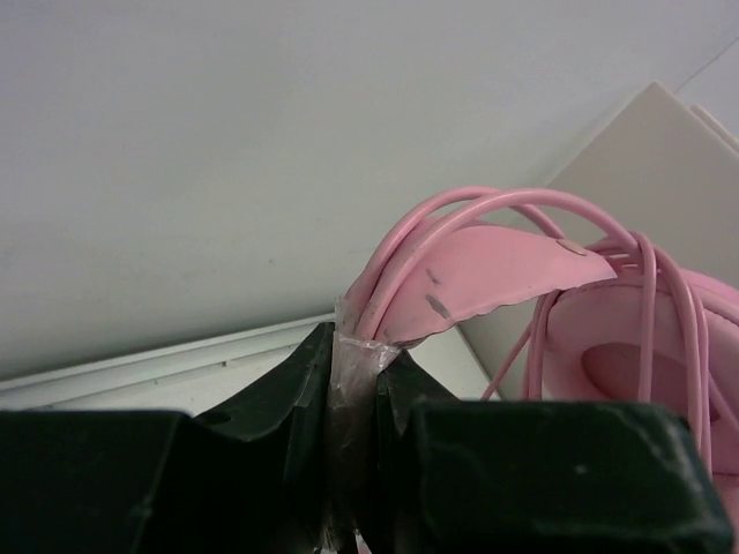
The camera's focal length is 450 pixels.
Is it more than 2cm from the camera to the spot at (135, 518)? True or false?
True.
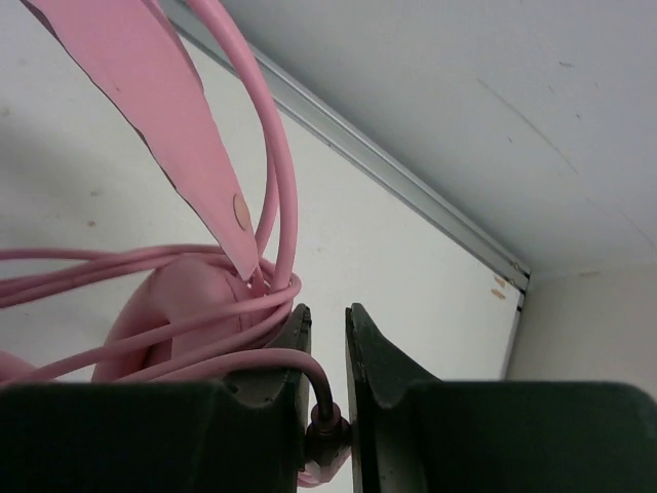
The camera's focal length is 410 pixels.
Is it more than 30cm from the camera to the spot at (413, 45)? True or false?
True.
